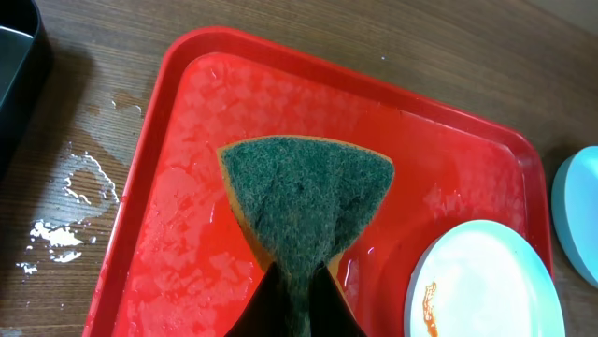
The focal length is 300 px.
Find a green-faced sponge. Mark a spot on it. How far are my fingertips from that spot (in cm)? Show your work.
Where the fingertips would meet: at (296, 277), depth ≈ 9.5 cm
Green-faced sponge: at (308, 183), depth ≈ 9.4 cm
Ahead = object depth - fingertip depth = 9.4 - 9.5 = -0.1 cm
Right of the fingertips ≈ 0.4 cm
Down from the fingertips ≈ -3.0 cm
Straight-line distance = √(ahead² + right² + down²) = √((-0.1)² + 0.4² + (-3.0)²) = 3.0 cm
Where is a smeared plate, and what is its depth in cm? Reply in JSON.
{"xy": [482, 290], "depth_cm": 29.4}
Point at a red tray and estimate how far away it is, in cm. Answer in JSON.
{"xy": [241, 89], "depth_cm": 24.8}
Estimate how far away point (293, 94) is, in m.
0.264
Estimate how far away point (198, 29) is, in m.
0.232
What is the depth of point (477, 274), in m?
0.296
